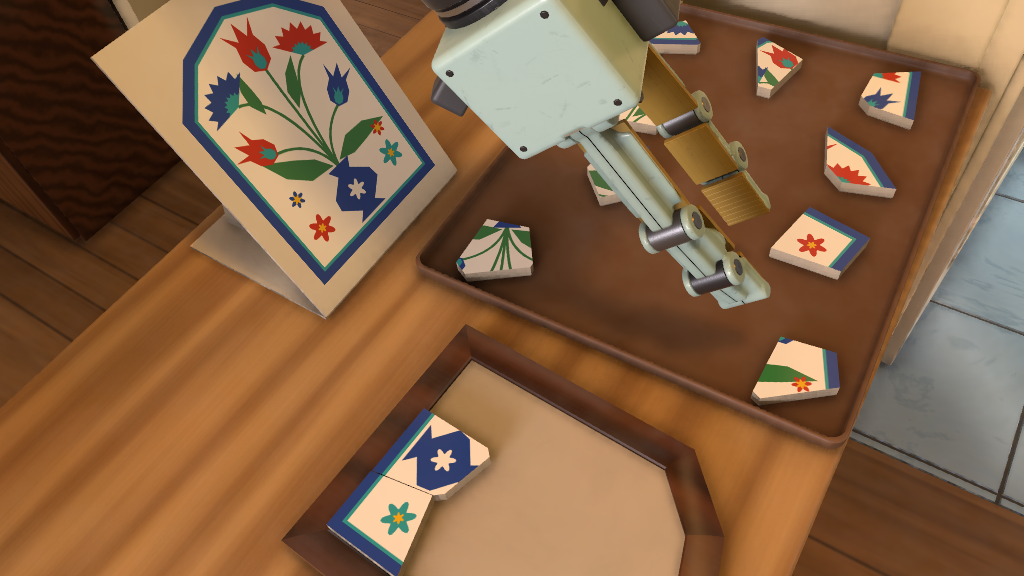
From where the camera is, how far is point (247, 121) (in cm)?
58.6

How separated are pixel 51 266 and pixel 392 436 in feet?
5.02

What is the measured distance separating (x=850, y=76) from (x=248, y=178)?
1.860 ft

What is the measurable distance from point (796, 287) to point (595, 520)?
0.25 m

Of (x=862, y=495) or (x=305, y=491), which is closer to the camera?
(x=305, y=491)

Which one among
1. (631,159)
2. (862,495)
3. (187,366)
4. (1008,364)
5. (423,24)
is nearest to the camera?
(631,159)

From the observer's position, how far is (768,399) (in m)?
0.54

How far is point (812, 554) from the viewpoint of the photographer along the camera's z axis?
1202 millimetres

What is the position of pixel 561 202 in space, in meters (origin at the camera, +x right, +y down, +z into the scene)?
(0.044, -0.076, 0.688)

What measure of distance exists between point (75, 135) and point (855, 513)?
5.537 ft

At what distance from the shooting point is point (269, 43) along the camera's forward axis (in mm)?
596

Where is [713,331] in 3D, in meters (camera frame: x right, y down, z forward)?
(0.154, 0.033, 0.592)

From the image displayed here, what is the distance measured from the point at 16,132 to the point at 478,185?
1299 mm

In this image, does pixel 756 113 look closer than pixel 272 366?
No

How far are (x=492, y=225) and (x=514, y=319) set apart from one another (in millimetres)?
91

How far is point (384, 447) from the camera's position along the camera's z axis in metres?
0.55

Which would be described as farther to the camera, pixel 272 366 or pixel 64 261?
pixel 64 261

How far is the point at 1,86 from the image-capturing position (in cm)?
148.8

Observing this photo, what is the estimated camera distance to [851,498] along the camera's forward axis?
1248mm

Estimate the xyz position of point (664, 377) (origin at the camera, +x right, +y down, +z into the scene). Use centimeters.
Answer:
(11.3, 6.6, 57.0)

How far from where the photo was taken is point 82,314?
1644 millimetres

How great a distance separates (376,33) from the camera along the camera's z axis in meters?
2.15

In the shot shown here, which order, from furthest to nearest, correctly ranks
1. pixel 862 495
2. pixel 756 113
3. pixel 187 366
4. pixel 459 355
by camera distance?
pixel 862 495
pixel 756 113
pixel 187 366
pixel 459 355
